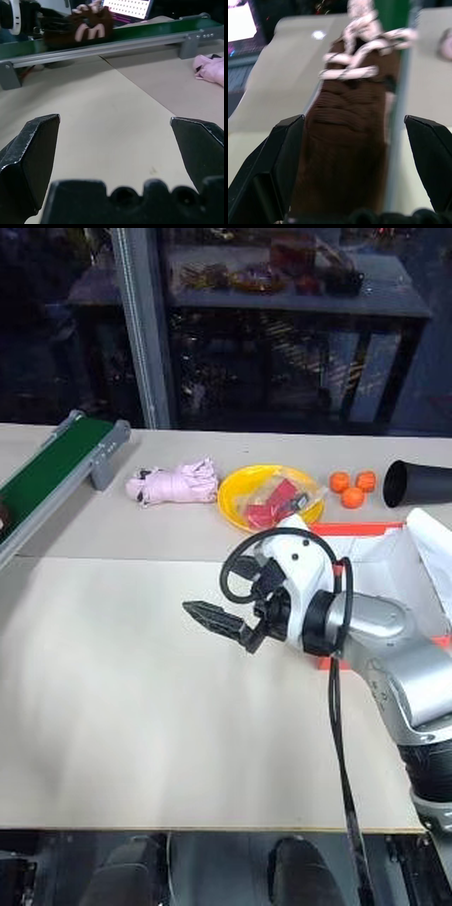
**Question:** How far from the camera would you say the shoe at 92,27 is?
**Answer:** Around 15.5 inches

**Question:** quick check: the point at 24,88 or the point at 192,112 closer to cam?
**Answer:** The point at 192,112

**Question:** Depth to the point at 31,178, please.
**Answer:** Around 2.4 inches

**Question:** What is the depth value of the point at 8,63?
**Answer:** Around 14.2 inches

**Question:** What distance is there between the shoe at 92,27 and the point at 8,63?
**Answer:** Around 7.5 inches

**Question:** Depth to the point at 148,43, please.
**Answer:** Around 16.4 inches

